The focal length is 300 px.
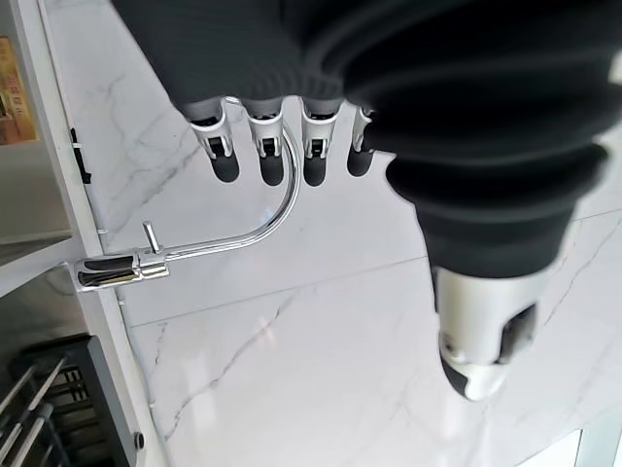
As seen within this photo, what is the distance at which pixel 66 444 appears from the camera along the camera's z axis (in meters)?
0.368

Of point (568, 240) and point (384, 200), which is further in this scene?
point (568, 240)

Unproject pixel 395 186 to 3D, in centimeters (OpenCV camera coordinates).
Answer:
(1.8, -1.5, 7.0)

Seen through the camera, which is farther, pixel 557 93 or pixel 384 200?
pixel 384 200

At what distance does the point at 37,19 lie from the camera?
1.286 ft

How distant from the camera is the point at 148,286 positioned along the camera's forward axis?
52.0 centimetres

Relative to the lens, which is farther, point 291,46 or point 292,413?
point 292,413

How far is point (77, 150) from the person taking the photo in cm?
44.5

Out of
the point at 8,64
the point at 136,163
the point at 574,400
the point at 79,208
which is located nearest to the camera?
the point at 8,64

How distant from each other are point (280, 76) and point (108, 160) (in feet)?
1.676

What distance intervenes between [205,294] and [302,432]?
41.0cm

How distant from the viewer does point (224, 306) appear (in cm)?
57.7

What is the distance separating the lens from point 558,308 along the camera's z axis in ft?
3.087

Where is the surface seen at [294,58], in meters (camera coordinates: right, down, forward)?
(-0.005, -0.041, 0.065)

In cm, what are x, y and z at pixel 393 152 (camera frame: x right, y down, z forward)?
(1.6, -2.1, 6.6)

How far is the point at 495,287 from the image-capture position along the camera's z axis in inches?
2.43

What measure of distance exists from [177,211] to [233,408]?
413 mm

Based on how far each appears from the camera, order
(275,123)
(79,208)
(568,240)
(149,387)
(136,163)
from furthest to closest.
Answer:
(568,240)
(149,387)
(136,163)
(79,208)
(275,123)

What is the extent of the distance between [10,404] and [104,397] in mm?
93

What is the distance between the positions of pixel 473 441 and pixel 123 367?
3.320ft

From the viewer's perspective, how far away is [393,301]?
2.382 ft

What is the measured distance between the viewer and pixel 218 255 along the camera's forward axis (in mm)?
555

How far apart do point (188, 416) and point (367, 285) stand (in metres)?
0.453
